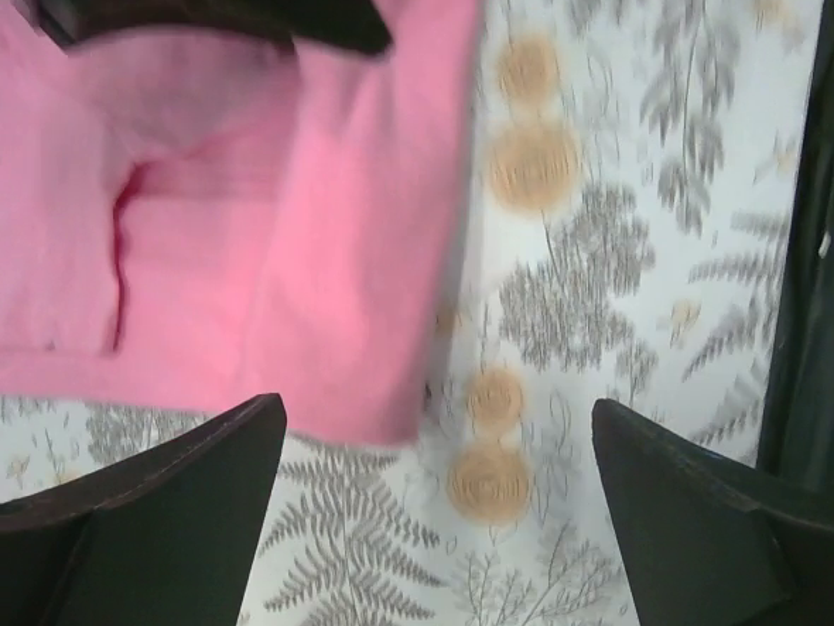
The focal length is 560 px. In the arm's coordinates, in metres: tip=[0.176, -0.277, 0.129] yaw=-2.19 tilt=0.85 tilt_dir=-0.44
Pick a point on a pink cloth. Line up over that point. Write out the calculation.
Pink cloth: pixel (231, 209)
Where the gripper would land: (486, 370)
Error right in the image: about -0.124 m
Error up in the image: about 0.076 m
Image right, in the arm's axes = (cos(yaw), sin(yaw)) = (cos(-2.19), sin(-2.19)) = (-0.580, -0.814)
Image up, in the arm's axes = (-sin(yaw), cos(yaw)) = (0.814, -0.580)
Move = error right * image right + error up * image up = -0.124 * (-0.580, -0.814) + 0.076 * (0.814, -0.580) = (0.134, 0.057) m
Target = tip + move = (0.176, -0.277) + (0.134, 0.057) = (0.310, -0.220) m
Distance to move = sqrt(0.134^2 + 0.057^2) = 0.146 m
Lined up before the move (within 0.02 m)? 0.146 >= 0.02, so no
